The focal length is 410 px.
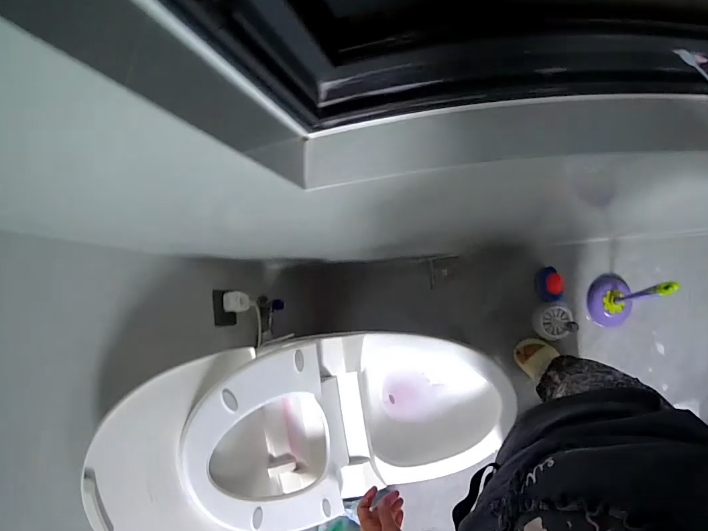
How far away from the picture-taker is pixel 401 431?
1.090 meters

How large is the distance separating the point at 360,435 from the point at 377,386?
0.209 metres

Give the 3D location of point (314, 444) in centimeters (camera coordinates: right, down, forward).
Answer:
(-11.6, 42.2, 93.5)

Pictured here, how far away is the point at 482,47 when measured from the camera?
0.419 m

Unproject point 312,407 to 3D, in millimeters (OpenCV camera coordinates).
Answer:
(-111, 327, 936)

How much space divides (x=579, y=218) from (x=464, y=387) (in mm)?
629

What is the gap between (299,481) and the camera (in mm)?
899

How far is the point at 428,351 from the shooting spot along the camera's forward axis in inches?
45.13

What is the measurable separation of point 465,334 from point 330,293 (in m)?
0.463

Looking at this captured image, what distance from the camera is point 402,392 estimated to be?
114.7 centimetres

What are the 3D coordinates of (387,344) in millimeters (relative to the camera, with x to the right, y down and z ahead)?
(90, 222, 1153)

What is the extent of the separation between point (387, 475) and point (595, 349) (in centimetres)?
77.6

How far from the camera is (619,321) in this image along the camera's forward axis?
44.18 inches

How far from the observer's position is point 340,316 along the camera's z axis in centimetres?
140.3

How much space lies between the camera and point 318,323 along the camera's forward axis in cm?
138.5

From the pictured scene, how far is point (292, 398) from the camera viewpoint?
94.3 centimetres
